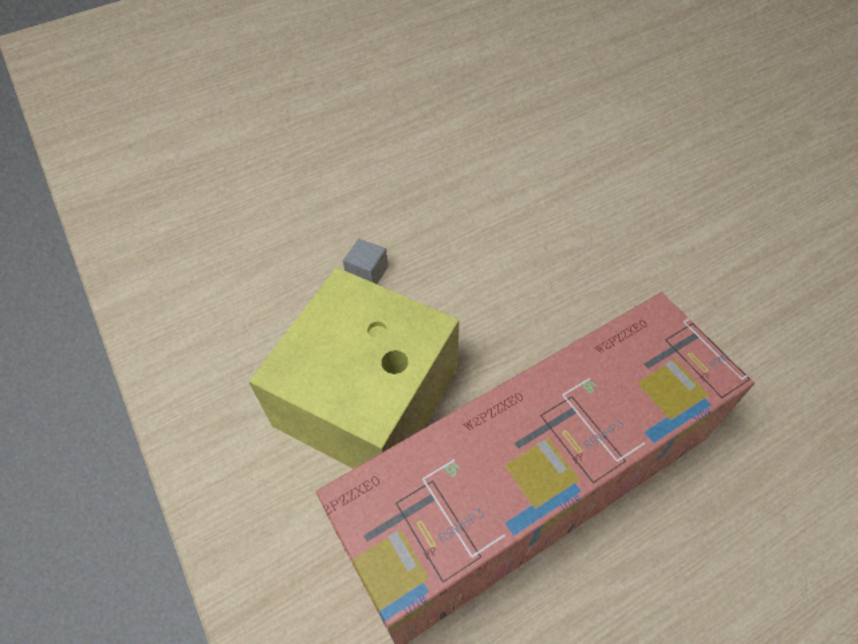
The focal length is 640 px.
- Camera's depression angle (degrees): 57
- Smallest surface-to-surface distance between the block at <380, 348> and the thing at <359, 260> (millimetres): 34
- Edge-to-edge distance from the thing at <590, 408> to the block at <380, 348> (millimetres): 8
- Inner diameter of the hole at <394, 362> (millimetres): 17
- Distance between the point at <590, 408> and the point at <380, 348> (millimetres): 131
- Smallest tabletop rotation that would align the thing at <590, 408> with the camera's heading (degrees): 60
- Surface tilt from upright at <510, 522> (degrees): 90
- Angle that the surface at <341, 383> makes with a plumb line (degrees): 90
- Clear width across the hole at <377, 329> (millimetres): 12
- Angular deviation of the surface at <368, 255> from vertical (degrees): 90
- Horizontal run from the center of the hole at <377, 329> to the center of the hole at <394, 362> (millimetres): 26
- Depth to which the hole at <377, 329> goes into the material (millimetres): 5
